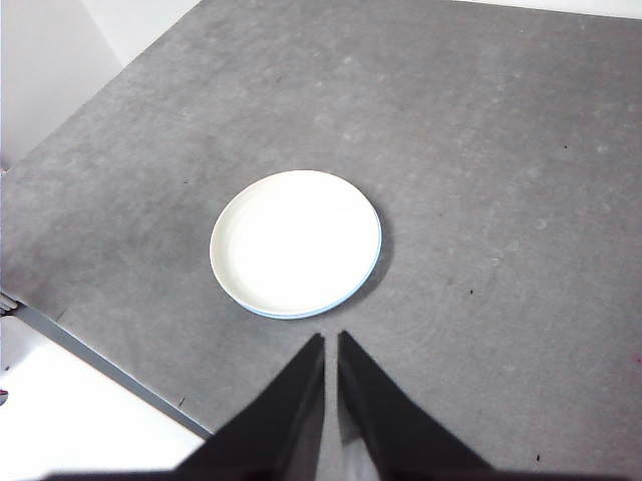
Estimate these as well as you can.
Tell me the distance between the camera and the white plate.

0.551 metres

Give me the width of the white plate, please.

0.197 metres

